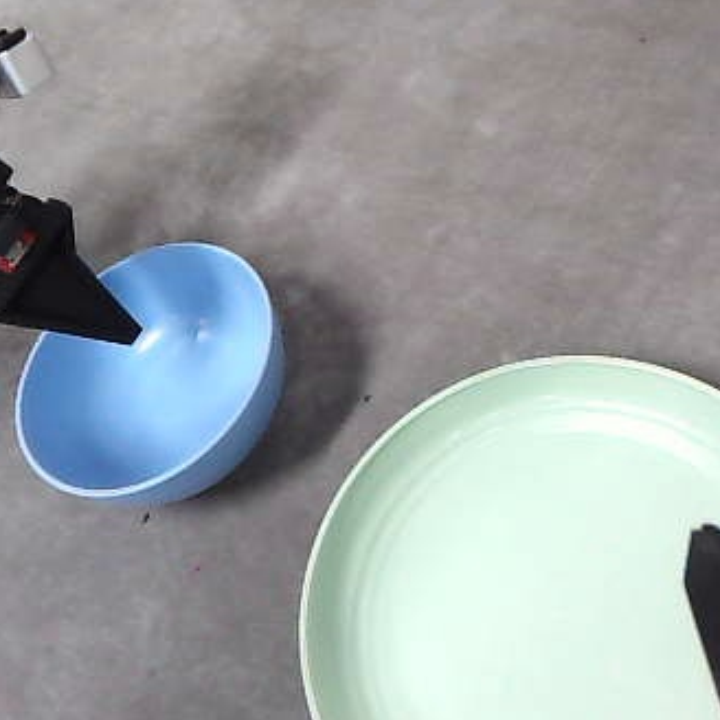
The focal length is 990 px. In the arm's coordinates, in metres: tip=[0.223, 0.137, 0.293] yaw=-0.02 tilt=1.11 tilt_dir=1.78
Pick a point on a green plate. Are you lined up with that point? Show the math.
Green plate: at (578, 600)
Going straight down, the gripper lands: below the picture
Gap right in the picture ≈ -0.011 m
Gap up in the picture ≈ 0.101 m
Picture right, in the arm's axes = (cos(yaw), sin(yaw)) = (cos(-0.02), sin(-0.02)) = (1.000, -0.020)
Picture up, in the arm's axes = (-sin(yaw), cos(yaw)) = (0.020, 1.000)
Move = gap right * picture right + gap up * picture up = -0.011 * (1.000, -0.020) + 0.101 * (0.020, 1.000) = (-0.009, 0.101) m
New position = tip + move = (0.223, 0.137) + (-0.009, 0.101) = (0.214, 0.238) m
Length of the move = sqrt((-0.009)^2 + 0.101^2) = 0.101 m
Lined up (within 0.02 m)? 0.101 >= 0.02, so no
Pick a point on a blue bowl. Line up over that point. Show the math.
Blue bowl: at (165, 391)
Going straight down, the gripper lands: below the picture
Gap right in the picture ≈ -0.192 m
Gap up in the picture ≈ 0.233 m
Picture right, in the arm's axes = (cos(yaw), sin(yaw)) = (cos(-0.02), sin(-0.02)) = (1.000, -0.020)
Picture up, in the arm's axes = (-sin(yaw), cos(yaw)) = (0.020, 1.000)
Move = gap right * picture right + gap up * picture up = -0.192 * (1.000, -0.020) + 0.233 * (0.020, 1.000) = (-0.187, 0.237) m
New position = tip + move = (0.223, 0.137) + (-0.187, 0.237) = (0.036, 0.374) m
Length of the move = sqrt((-0.187)^2 + 0.237^2) = 0.302 m
Lined up before moving (within 0.02 m)? 0.302 >= 0.02, so no
